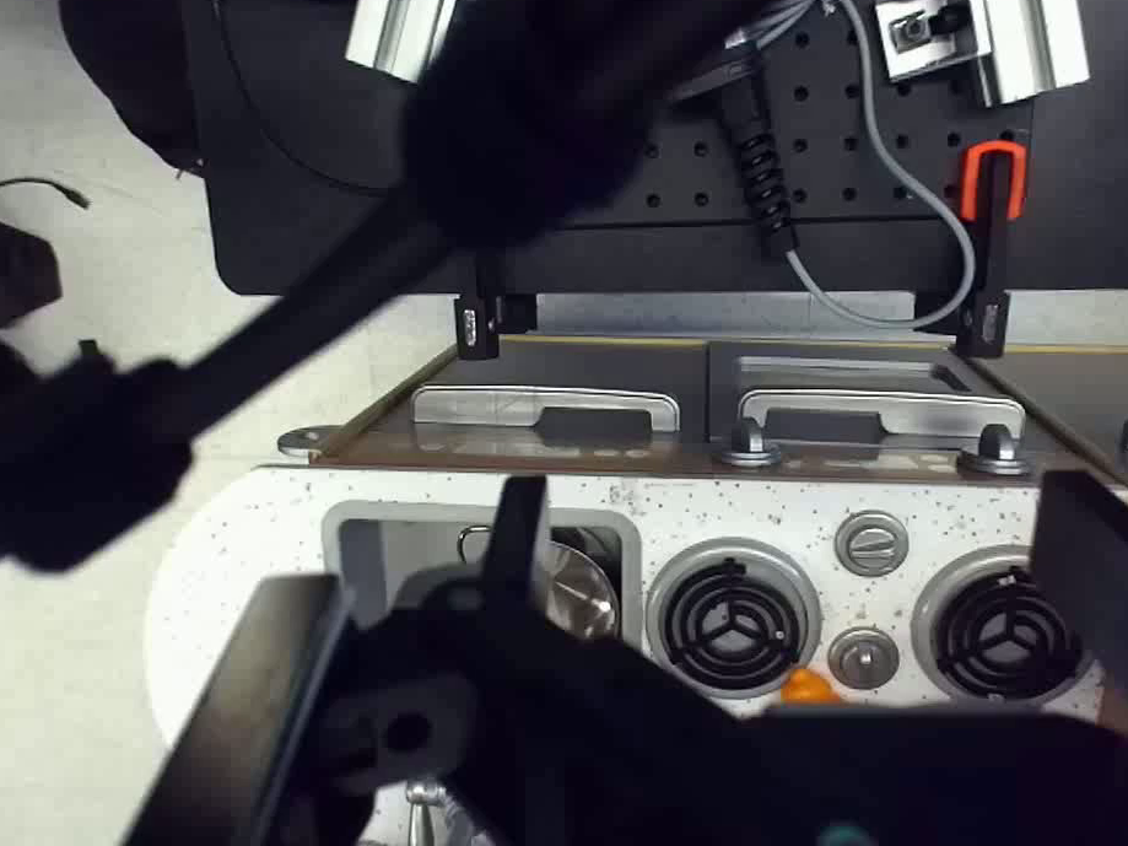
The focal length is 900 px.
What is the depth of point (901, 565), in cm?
67.4
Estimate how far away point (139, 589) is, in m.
1.389
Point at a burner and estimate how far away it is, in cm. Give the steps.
Position in the image: (733, 604)
Endpoints: (648, 618), (816, 618)
Span in the image = 816 − 648 = 168 px
Actual span ≈ 12.9 cm
Depth = focal length × actual span ÷ span in the image = 900 × 12.9 ÷ 168 = 69.1 cm
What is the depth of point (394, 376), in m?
1.278
